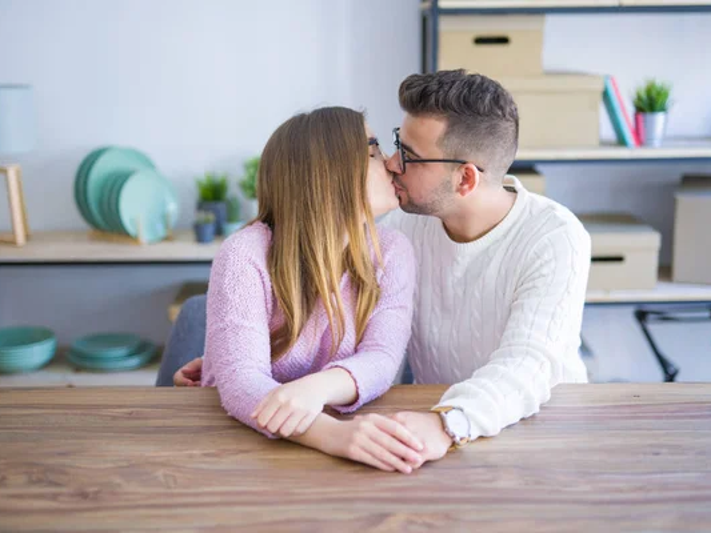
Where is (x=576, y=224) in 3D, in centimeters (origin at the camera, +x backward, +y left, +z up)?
(-170, -43, 8)

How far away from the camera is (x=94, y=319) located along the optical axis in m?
3.41

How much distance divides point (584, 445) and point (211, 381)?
0.69 m

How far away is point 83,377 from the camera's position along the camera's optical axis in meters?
3.00

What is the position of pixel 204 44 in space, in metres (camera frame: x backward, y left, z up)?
(-3.14, 0.54, 0.80)

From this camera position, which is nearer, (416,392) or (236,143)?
(416,392)

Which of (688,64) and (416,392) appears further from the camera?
(688,64)

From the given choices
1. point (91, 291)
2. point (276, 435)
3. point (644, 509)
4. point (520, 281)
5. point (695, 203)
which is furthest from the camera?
point (91, 291)

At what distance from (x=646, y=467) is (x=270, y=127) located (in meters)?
2.31

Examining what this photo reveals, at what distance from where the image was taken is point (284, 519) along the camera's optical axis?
3.35ft

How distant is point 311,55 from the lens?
3.14 meters

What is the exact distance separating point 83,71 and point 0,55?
0.97ft

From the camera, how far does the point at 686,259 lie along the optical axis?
2.94m

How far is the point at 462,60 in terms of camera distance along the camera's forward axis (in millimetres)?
2782

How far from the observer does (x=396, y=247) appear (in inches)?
65.5

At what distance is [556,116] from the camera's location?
282 centimetres

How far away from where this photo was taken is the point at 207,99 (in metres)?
3.18

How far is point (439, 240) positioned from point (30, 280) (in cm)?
208

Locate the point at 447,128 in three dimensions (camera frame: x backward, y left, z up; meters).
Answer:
(-1.72, -0.18, 0.27)

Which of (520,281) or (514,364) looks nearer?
(514,364)

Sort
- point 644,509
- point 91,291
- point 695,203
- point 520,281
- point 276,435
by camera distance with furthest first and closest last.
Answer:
point 91,291 → point 695,203 → point 520,281 → point 276,435 → point 644,509

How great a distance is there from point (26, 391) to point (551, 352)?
2.84ft

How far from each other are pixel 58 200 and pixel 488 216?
6.66 ft
